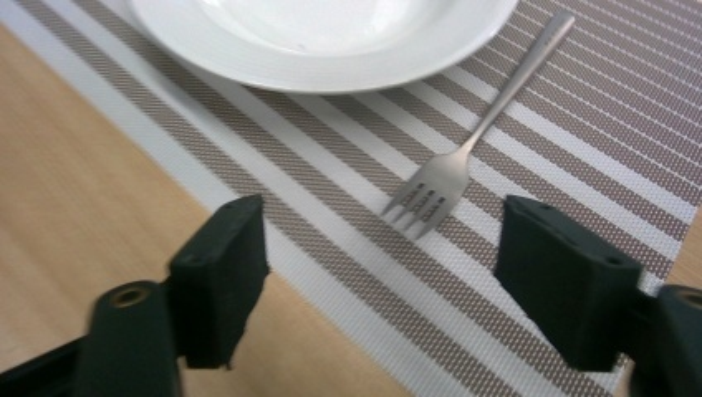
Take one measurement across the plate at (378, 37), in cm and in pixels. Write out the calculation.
Actual span ≈ 14.1 cm
Opposite edges: (166, 47), (480, 47)
Span in pixels = 480 − 166 = 314 px
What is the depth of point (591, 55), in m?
0.213
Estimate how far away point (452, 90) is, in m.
0.199
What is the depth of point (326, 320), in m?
0.148
